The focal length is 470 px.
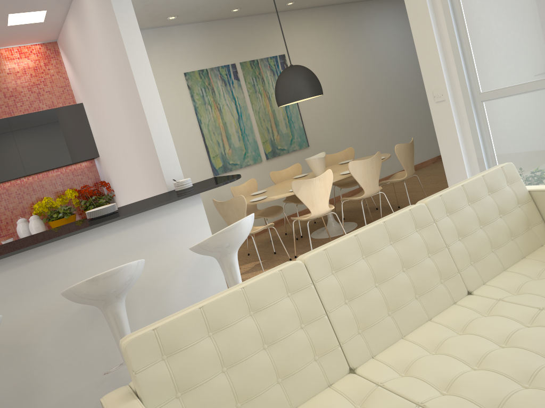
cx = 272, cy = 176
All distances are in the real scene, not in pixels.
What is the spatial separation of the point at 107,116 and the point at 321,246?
334cm

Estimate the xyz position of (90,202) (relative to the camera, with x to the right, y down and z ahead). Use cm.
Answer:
(-209, 30, 539)

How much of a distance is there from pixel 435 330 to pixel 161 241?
1806 millimetres

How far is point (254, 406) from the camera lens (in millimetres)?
1717

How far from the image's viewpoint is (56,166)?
5344mm

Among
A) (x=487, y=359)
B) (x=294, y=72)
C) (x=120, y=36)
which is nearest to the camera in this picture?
(x=487, y=359)

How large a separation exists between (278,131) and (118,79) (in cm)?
350

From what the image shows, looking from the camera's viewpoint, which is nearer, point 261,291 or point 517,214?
point 261,291

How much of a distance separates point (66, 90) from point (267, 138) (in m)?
2.85

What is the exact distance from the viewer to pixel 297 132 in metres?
7.43

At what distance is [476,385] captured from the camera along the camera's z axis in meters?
1.64

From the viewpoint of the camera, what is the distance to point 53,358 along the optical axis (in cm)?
276

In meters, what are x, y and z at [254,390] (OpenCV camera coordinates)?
(-0.07, 0.79, 1.73)

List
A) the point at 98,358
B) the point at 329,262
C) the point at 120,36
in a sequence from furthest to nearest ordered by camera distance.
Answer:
1. the point at 120,36
2. the point at 98,358
3. the point at 329,262

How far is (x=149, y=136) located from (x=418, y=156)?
6243 millimetres

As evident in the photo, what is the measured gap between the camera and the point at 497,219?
2566mm

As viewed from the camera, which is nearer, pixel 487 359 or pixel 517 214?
pixel 487 359

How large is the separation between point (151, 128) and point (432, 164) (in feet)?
21.2

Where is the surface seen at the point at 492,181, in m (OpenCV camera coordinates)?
(1.23, 0.03, 2.64)

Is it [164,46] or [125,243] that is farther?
[164,46]

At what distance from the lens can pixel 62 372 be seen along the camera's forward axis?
2.78 m

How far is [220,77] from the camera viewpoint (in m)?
6.80

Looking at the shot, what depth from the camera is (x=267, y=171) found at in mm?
7147
